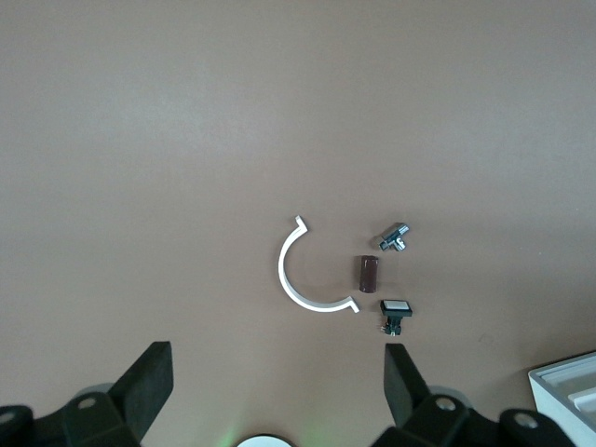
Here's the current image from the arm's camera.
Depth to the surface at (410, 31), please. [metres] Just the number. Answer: 0.579
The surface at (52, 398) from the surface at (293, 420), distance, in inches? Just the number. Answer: 18.8
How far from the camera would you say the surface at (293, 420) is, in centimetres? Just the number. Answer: 70.8
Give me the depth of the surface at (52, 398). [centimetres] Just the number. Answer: 70.6
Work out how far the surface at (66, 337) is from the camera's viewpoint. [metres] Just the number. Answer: 0.683
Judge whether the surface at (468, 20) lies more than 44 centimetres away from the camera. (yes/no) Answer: Yes
